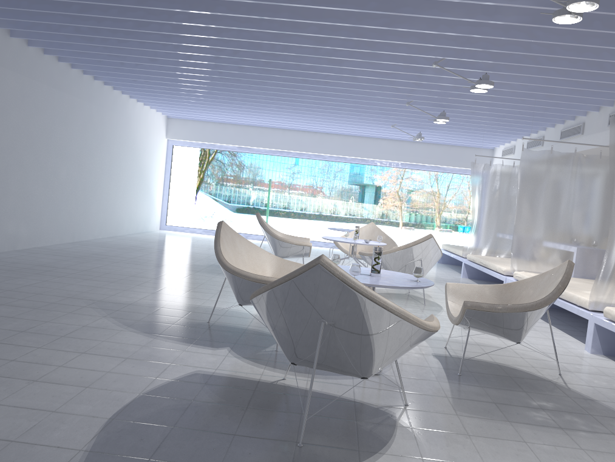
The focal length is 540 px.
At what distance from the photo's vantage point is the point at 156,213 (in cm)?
1160

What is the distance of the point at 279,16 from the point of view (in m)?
4.50

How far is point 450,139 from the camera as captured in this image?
34.9 feet

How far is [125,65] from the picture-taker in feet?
23.2

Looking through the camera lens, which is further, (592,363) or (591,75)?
(591,75)

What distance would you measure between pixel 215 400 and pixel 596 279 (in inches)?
131

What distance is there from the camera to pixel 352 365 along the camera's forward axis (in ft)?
7.67

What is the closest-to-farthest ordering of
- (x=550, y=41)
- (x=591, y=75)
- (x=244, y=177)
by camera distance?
(x=550, y=41) < (x=591, y=75) < (x=244, y=177)

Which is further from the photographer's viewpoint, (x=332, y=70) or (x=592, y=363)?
(x=332, y=70)

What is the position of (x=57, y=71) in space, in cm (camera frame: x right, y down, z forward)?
(-331, -211, 712)

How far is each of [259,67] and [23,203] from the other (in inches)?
133

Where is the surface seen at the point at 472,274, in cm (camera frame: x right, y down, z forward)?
(265, 70, 864)

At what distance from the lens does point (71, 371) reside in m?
2.67

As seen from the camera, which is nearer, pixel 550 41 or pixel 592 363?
pixel 592 363

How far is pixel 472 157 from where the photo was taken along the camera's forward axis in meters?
11.4

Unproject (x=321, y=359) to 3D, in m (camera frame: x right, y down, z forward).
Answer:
(0.06, 0.56, 2.36)

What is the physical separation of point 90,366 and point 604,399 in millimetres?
2874

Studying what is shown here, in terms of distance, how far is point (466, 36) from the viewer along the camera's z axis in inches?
188

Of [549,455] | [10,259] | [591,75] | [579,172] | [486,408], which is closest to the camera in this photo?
[549,455]

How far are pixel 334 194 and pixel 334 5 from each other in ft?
30.3

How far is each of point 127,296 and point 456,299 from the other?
8.84ft

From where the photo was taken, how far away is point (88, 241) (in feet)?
27.2

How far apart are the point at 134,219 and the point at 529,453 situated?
9244mm
